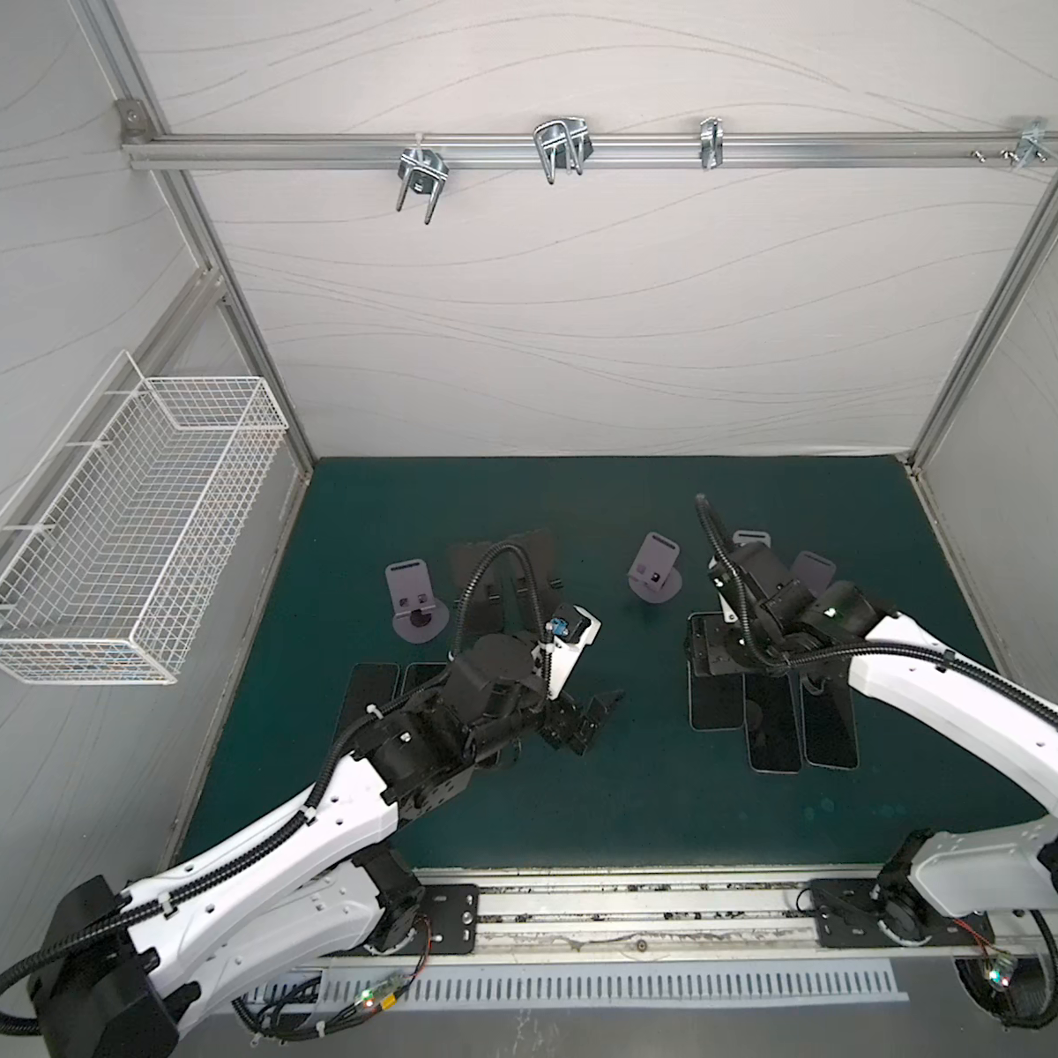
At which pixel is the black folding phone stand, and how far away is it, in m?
(473, 566), 0.957 m
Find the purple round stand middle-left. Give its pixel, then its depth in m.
(417, 611), 0.969 m
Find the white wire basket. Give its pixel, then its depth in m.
(112, 559), 0.698 m
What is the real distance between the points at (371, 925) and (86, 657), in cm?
35.9
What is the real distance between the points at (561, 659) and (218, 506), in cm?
39.4
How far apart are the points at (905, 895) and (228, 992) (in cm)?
62.2
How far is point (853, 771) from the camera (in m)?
0.867
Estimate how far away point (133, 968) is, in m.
0.398
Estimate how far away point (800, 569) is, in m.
0.968
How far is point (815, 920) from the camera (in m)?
0.757
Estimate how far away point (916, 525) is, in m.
1.165
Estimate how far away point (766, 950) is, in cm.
74.5
